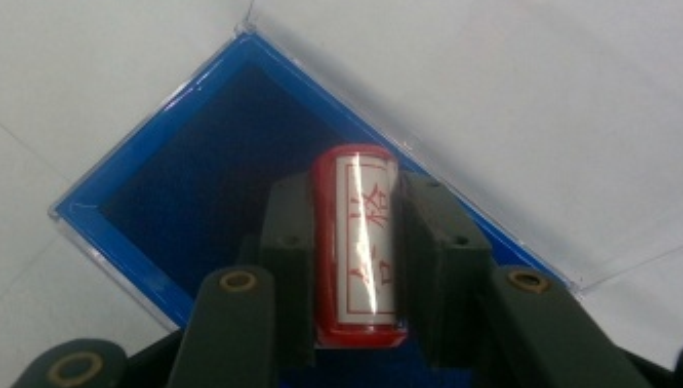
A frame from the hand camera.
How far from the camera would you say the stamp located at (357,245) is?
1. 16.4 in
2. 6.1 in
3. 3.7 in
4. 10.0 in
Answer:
3. 3.7 in
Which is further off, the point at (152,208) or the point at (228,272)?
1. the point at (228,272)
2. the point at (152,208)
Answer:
2. the point at (152,208)
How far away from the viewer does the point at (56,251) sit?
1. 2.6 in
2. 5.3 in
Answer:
2. 5.3 in
